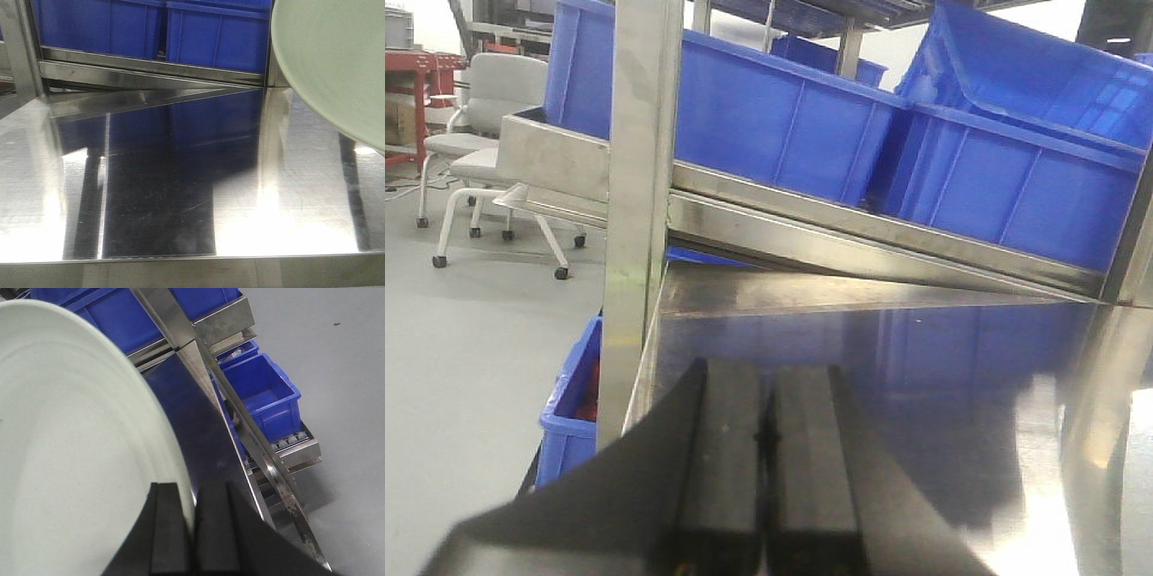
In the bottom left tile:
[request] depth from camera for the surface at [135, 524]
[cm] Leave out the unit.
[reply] 8.7
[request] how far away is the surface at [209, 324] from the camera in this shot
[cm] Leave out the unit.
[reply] 66.8
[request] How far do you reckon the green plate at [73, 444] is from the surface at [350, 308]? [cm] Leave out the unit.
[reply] 199.7
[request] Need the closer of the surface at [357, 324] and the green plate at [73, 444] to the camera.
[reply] green plate at [73, 444]
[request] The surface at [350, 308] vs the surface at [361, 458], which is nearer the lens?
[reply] surface at [361, 458]
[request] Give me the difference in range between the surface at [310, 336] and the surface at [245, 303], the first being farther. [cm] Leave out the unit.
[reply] 99.9
